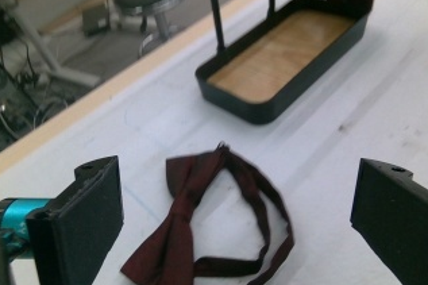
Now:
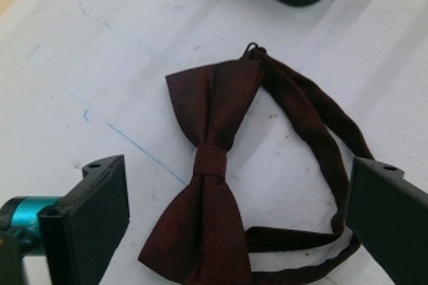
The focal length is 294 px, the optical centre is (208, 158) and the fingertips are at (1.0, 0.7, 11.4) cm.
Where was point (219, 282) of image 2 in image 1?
out of view
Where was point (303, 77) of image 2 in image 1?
[252, 164]
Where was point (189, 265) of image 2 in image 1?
[154, 276]
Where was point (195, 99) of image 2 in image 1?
[180, 172]
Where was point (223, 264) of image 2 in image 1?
[175, 272]
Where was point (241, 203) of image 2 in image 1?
[198, 241]
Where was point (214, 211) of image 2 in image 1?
[176, 237]
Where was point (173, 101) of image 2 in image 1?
[167, 173]
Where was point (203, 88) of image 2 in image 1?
[187, 166]
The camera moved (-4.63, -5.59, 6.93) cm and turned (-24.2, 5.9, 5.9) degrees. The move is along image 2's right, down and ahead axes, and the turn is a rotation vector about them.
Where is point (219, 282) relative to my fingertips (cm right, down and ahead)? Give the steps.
Match in image 1: out of view, so can't triangulate
Depth ≈ 13.6 cm
Right of the camera = (x - centre x) × depth / focal length = (219 - 208) × 13.6 / 294 = 0.5 cm
Down from the camera = (y - centre y) × depth / focal length = (282 - 158) × 13.6 / 294 = 5.7 cm
From the fingertips = (right, down, depth) - fingertips = (0.5, 5.7, 13.6) - (1.0, 0.7, 11.4) = (-0.5, 5.0, 2.2) cm
Between the fingers? no
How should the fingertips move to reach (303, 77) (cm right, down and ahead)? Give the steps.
Match in image 1: (252, 164)
Lens distortion: small
Without the rotation = (252, 164) rotated by (24.2, -5.9, -5.9) degrees = (217, 30)
Shift in x = 217 - 303 = -86 px
Pixels from centre = 217 - 208 = 9 px
Depth = (focal length × move right - pixels from centre × move ahead) / shift = (294 × (-4.63) - 9 × 6.93) / (-86) = (-1361.22 - 62.37) / (-86) = -1423.59 / (-86) = 16.6 cm
Right of the camera = (x - centre x) × depth / focal length = (303 - 208) × 16.6 / 294 = 5.4 cm
Down from the camera = (y - centre y) × depth / focal length = (77 - 158) × 16.6 / 294 = -4.6 cm
From the fingertips = (right, down, depth) - fingertips = (5.4, -4.6, 16.6) - (1.0, 0.7, 11.4) = (4.4, -5.3, 5.2) cm
Between the fingers? no
